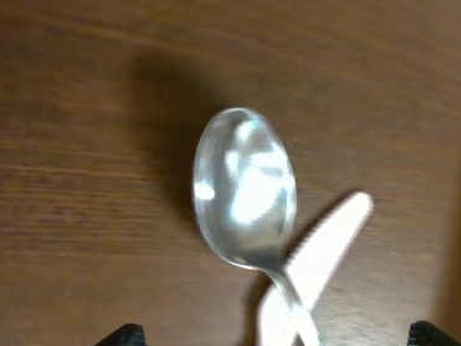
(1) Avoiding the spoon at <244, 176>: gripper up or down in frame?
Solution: down
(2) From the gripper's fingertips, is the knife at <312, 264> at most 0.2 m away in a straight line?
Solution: yes
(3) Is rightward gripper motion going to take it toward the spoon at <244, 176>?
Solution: no
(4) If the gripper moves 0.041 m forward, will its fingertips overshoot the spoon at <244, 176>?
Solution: no
